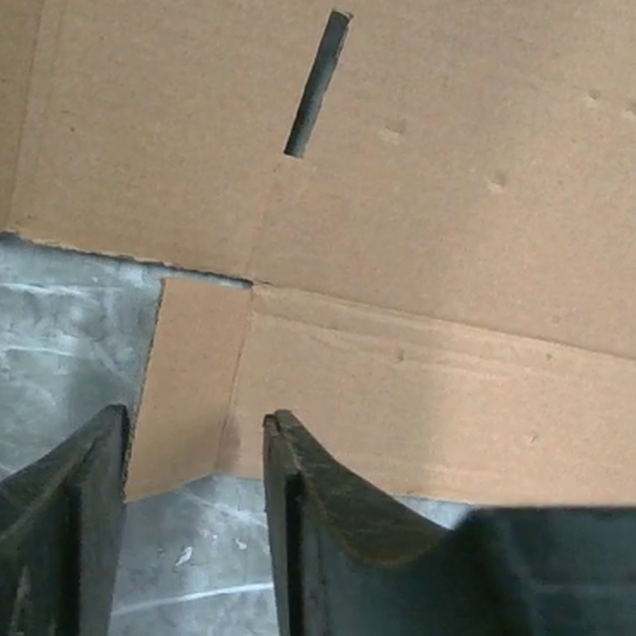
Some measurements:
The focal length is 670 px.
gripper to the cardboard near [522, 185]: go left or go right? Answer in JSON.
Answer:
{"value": "right"}
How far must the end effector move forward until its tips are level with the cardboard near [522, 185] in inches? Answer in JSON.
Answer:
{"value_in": 2.2}
